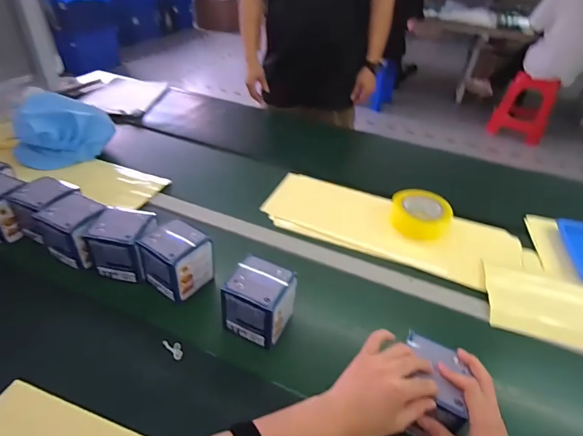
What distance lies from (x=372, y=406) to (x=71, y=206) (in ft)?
1.803

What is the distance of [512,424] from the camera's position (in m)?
0.588

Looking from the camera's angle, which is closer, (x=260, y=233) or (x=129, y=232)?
(x=129, y=232)

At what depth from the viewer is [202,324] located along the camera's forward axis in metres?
0.613

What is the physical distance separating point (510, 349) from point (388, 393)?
1.234 feet

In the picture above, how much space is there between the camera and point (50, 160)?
36.10 inches

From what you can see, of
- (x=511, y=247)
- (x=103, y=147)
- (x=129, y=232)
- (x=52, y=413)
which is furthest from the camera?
(x=103, y=147)

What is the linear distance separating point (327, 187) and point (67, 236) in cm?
55.8

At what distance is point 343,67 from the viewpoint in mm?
1378

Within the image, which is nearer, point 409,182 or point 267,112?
point 409,182

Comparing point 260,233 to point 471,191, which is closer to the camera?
point 260,233

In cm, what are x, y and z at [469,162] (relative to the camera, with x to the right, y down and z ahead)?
(47.0, -14.7, 96.6)

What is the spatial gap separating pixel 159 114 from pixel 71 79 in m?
0.405

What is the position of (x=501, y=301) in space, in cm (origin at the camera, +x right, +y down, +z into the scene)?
(36.2, 14.4, 62.9)

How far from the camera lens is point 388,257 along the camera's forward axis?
71.2 cm

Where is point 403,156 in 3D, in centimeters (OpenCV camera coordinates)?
(32.6, -17.9, 106.4)

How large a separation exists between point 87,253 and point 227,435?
0.412 metres

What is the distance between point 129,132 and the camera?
42.52 inches

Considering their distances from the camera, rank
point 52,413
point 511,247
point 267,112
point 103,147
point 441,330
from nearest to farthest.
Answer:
1. point 52,413
2. point 441,330
3. point 511,247
4. point 103,147
5. point 267,112

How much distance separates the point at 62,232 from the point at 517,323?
74.3cm

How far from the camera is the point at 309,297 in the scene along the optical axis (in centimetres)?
71.0

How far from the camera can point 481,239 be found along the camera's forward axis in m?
0.735

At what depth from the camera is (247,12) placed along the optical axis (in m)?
1.240
